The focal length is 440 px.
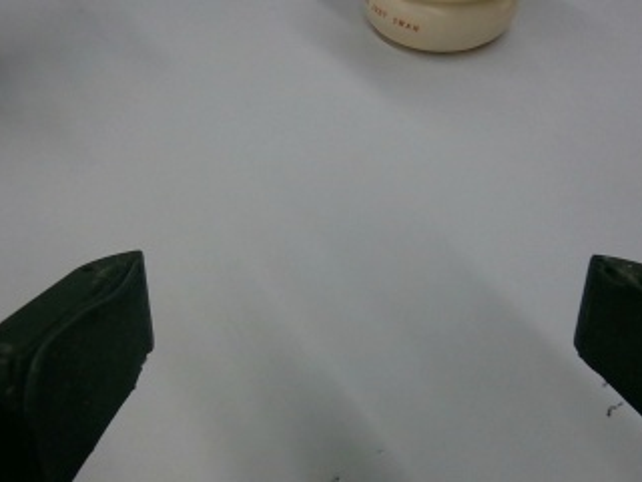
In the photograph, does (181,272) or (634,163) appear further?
(634,163)

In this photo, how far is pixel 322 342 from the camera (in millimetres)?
174

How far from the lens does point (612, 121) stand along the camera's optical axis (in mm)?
240

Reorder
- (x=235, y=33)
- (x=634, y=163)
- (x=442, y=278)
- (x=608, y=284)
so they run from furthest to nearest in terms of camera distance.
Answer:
(x=235, y=33) > (x=634, y=163) > (x=442, y=278) > (x=608, y=284)

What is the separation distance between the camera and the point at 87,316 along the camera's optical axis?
66 mm

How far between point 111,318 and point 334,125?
0.641 feet

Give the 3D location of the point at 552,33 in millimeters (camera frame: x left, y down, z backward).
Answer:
(-157, -141, -292)

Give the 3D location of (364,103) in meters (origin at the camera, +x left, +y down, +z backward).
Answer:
(-0.025, -0.081, -0.256)

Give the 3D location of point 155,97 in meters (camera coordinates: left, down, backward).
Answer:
(0.100, -0.087, -0.265)

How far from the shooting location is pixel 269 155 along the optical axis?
0.234 m

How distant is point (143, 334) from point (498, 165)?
0.199m

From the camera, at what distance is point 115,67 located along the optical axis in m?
0.285

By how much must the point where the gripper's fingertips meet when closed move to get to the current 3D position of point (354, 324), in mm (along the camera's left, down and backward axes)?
(-4, 27, -65)

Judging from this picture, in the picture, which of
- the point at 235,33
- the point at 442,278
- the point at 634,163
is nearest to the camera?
the point at 442,278

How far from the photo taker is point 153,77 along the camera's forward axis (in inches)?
10.91

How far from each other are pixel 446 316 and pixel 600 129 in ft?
0.493

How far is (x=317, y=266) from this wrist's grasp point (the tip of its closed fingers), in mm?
82

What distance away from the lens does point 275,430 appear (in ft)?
0.510

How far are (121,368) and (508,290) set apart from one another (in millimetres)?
158

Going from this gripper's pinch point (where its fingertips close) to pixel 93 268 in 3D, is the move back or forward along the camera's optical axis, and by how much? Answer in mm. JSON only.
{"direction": "back", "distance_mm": 33}

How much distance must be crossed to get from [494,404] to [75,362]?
14.3 centimetres

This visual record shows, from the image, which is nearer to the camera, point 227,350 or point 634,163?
point 227,350

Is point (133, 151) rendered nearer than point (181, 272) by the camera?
No

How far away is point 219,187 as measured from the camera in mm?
222

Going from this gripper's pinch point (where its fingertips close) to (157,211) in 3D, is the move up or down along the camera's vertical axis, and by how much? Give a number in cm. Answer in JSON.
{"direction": "up", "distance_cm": 2.1}

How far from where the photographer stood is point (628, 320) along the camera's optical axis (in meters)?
0.076
